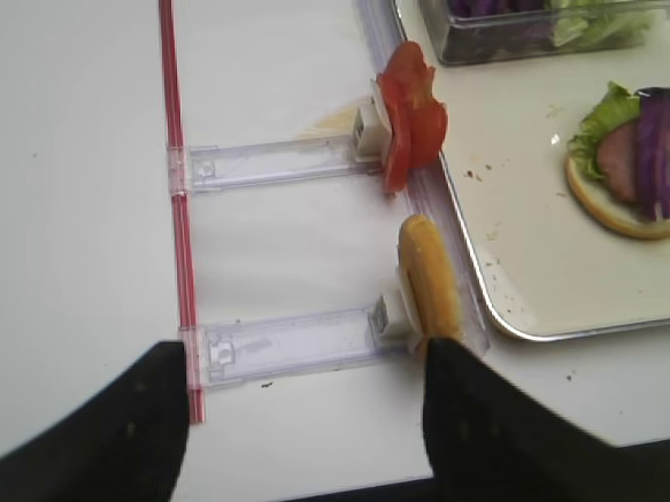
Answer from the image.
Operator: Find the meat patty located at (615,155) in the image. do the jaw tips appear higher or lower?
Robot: lower
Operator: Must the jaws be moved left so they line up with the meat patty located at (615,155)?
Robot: no
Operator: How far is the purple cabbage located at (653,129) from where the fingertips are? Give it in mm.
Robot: 357 mm
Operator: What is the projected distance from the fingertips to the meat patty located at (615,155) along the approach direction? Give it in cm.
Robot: 27.5 cm
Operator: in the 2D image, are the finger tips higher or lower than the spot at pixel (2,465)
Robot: higher
